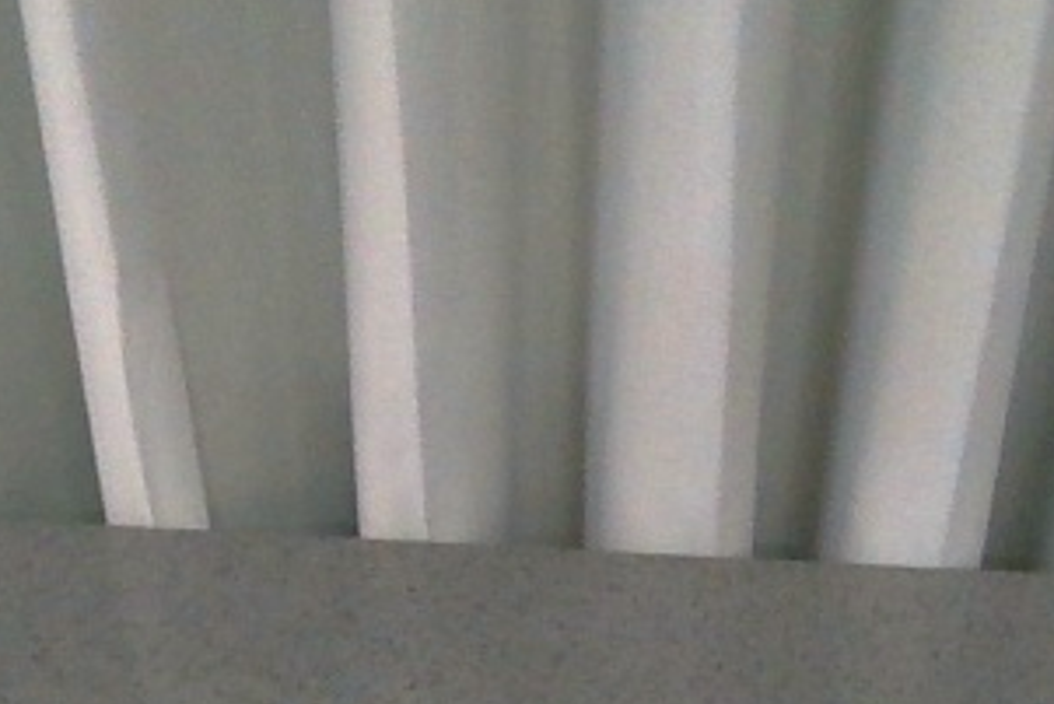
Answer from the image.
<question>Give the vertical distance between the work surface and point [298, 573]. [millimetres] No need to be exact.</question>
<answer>0 mm.</answer>
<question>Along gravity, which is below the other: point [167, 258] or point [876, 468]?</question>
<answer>Point [876, 468].</answer>
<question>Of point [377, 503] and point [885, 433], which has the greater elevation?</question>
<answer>Point [885, 433].</answer>
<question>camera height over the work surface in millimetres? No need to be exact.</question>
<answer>337 mm.</answer>
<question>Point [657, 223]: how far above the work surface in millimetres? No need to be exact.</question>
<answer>160 mm.</answer>
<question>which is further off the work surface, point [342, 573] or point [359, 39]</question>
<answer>Point [359, 39].</answer>
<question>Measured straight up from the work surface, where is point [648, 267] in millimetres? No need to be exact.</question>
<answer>141 mm.</answer>
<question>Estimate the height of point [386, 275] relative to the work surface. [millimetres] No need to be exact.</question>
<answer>139 mm.</answer>
